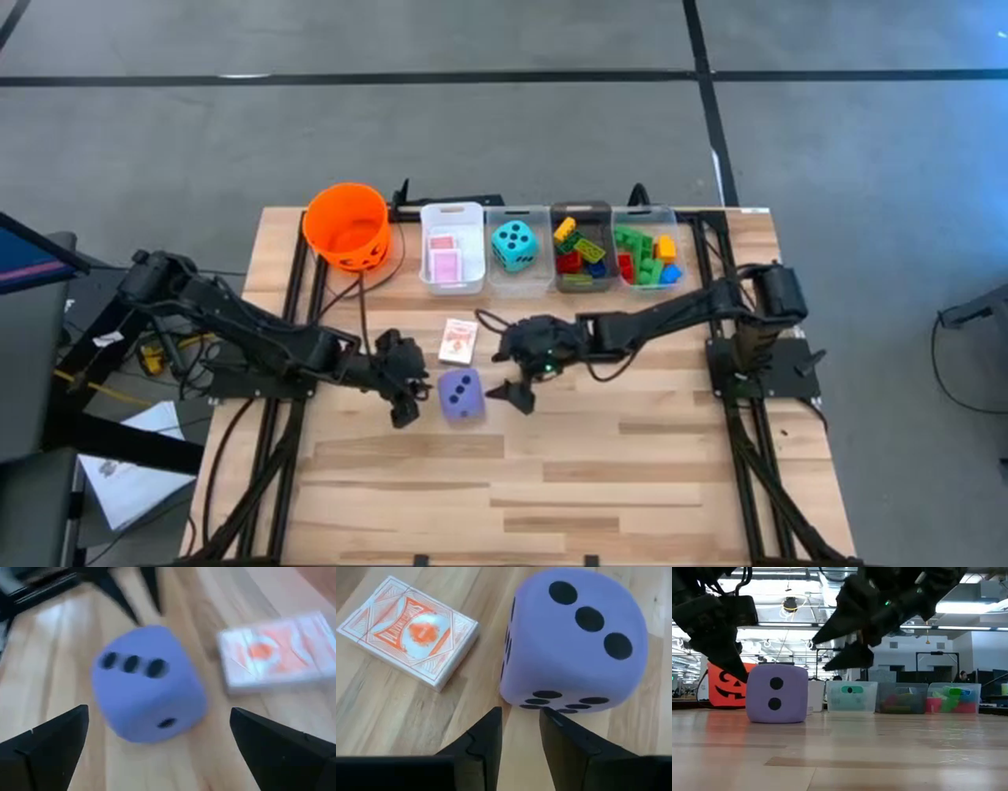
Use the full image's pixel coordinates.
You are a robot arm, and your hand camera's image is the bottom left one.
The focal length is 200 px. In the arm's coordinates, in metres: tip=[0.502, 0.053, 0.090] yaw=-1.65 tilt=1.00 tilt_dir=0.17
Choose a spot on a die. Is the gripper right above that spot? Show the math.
Die: pixel (147, 688)
Going straight down, the gripper lands at: (191, 756)
Gap right in the picture ≈ -0.013 m
Gap up in the picture ≈ 0.029 m
Picture right, in the arm's axes = (cos(yaw), sin(yaw)) = (cos(-1.65), sin(-1.65)) = (-0.079, -0.997)
Picture up, in the arm's axes = (-sin(yaw), cos(yaw)) = (0.997, -0.079)
Move = gap right · picture right + gap up · picture up = -0.013 · (-0.079, -0.997) + 0.029 · (0.997, -0.079) = (0.030, 0.011) m
Target = tip + move = (0.502, 0.053) + (0.030, 0.011) = (0.532, 0.064) m
Distance to move = √(0.030² + 0.011²) = 0.032 m
Lined up (within 0.02 m)? 0.032 ≥ 0.02, so no
